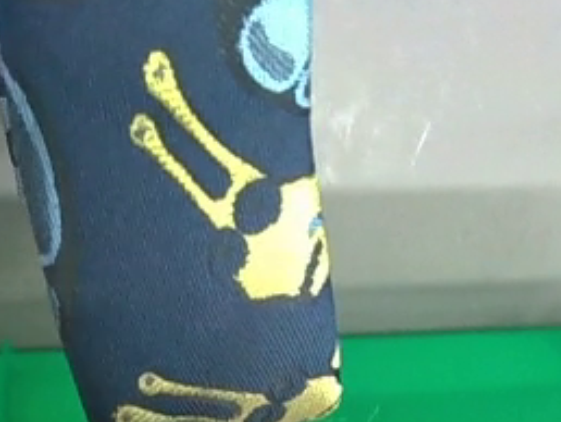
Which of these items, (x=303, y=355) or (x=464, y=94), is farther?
(x=464, y=94)

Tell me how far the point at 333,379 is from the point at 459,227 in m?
0.118

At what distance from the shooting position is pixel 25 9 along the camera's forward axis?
3.25 inches

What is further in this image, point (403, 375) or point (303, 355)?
point (403, 375)

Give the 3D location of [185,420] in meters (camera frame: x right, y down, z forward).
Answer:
(-0.011, 0.025, 0.098)

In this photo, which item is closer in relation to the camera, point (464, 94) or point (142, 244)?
point (142, 244)

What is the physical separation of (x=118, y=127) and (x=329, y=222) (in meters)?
0.122

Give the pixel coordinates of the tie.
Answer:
(164, 118)

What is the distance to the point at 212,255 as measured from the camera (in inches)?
3.65

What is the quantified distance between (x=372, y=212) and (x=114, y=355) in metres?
0.120

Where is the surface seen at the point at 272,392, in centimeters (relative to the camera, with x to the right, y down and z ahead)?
(-0.1, 2.1, 10.0)

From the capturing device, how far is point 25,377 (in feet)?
0.613

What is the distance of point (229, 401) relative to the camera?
0.099 m

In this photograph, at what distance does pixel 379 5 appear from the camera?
0.179 metres

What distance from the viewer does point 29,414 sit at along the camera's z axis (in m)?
0.174

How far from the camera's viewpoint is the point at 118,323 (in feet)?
0.304

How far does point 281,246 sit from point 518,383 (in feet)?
0.439

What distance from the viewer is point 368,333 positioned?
0.227 meters
